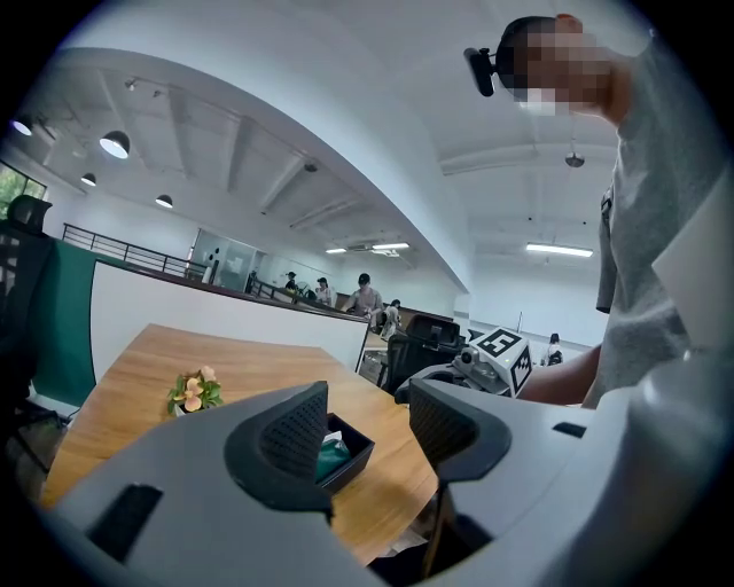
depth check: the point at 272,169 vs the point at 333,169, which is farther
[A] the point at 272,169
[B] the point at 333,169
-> [A]
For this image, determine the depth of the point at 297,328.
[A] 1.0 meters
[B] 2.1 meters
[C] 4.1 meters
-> [A]
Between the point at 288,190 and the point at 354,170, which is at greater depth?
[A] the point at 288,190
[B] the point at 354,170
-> [A]
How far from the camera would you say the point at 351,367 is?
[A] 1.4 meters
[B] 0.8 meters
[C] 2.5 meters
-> [A]
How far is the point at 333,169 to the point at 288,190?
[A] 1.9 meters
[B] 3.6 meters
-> [B]
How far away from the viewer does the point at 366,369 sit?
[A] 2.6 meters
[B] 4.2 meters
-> [A]
